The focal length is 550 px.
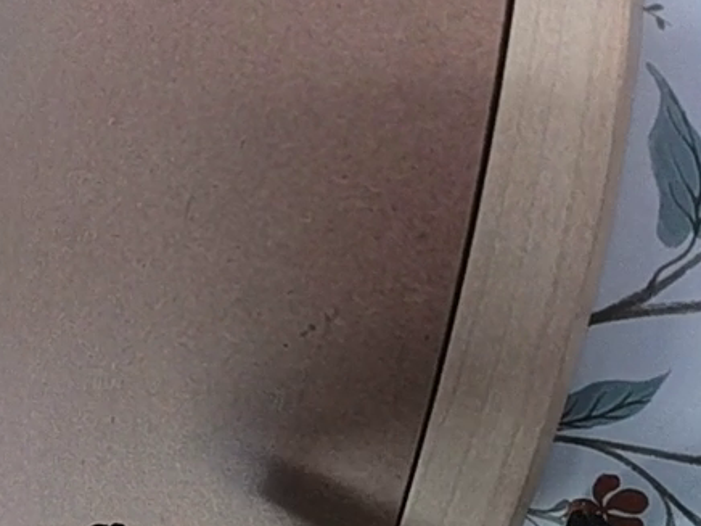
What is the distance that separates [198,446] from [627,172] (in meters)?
0.11

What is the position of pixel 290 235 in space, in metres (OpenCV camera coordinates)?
(-0.012, -0.006, 0.111)

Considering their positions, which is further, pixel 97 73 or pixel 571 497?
pixel 97 73

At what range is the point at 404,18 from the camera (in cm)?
9.7

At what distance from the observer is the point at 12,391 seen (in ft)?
0.59

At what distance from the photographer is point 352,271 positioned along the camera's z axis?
0.10 metres

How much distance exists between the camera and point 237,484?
4.70 inches

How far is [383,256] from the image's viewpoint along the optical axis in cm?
10.1

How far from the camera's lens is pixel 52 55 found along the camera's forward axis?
0.17m

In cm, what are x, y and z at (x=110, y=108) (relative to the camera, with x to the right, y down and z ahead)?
(-6.9, -4.5, 14.4)

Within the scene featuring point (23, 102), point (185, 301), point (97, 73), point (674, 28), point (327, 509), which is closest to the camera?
point (674, 28)

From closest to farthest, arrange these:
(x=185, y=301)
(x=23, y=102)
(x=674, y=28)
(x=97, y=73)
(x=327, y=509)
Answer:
1. (x=674, y=28)
2. (x=327, y=509)
3. (x=185, y=301)
4. (x=97, y=73)
5. (x=23, y=102)

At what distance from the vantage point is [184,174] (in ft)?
0.42

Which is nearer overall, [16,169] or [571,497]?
[571,497]

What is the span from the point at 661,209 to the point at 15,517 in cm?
25.0

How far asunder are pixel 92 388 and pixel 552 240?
0.446 ft

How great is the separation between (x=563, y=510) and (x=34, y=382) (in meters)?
0.17

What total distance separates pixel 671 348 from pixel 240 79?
0.10m

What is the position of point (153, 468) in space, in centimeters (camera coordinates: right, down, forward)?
(-5.3, 5.6, 13.5)

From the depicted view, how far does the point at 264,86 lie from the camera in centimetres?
11.4

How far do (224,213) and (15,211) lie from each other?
0.11 m

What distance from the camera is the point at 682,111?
8.4cm
